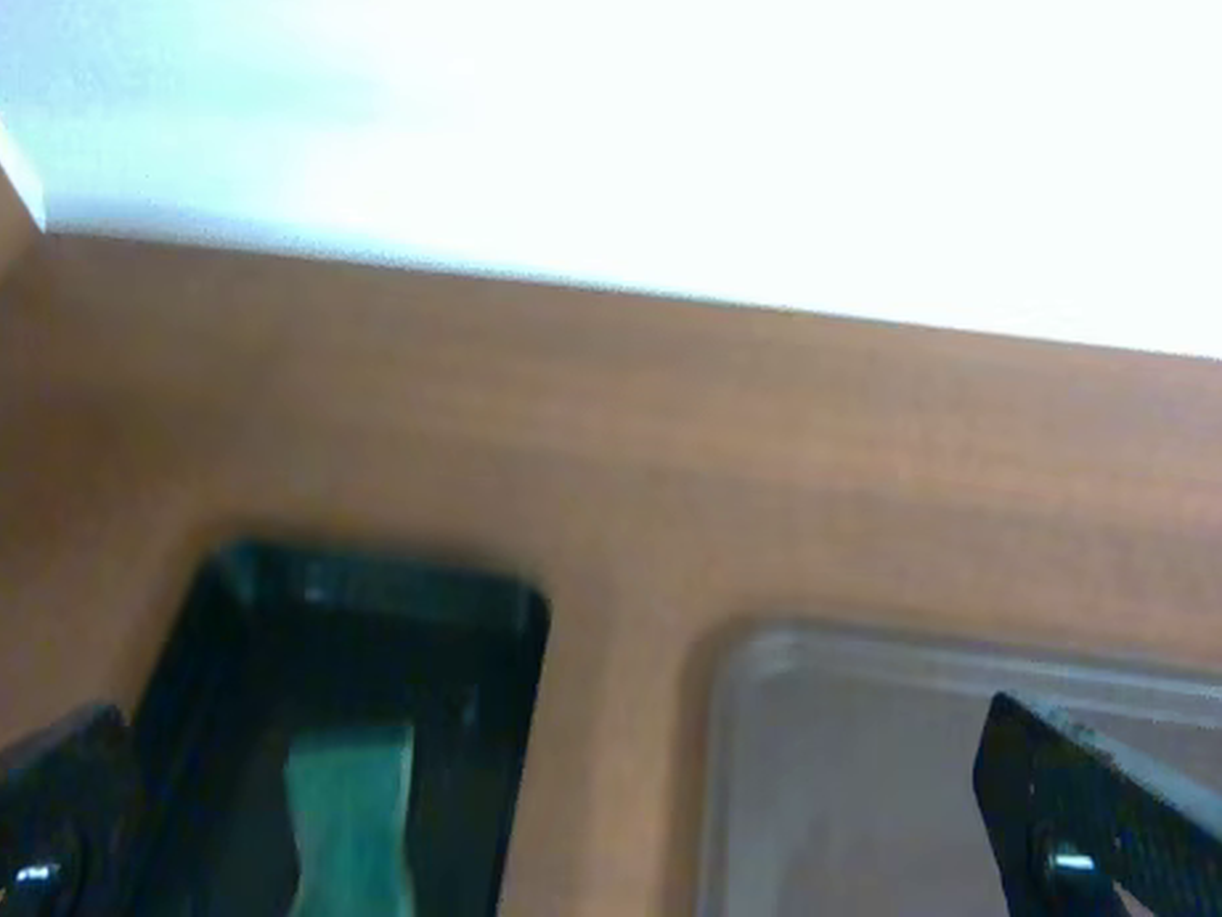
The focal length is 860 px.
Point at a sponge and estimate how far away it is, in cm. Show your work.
Position in the image: (348, 809)
Opposite edges: (290, 820), (406, 820)
Size in pixels = 406 - 290 = 116 px
True size ≈ 5.2 cm
Distance = focal length · true size / size in pixels = 860 · 5.2 / 116 = 38.6 cm
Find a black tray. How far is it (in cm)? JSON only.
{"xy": [375, 594], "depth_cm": 46.7}
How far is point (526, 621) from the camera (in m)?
0.45
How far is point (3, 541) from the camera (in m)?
0.50
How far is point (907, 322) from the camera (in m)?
0.59
